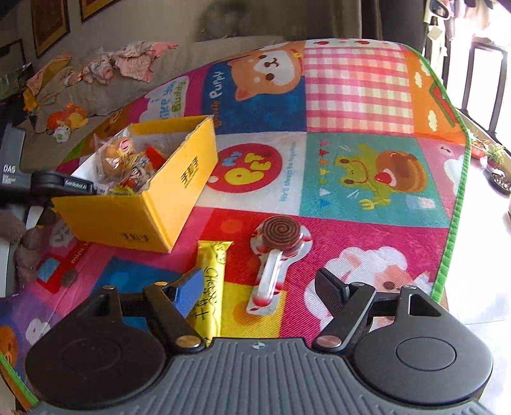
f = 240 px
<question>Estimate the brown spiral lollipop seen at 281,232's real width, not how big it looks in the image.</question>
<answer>3.9 centimetres</answer>
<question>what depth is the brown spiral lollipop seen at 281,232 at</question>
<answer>22.9 centimetres</answer>
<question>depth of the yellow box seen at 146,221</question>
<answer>20.4 centimetres</answer>
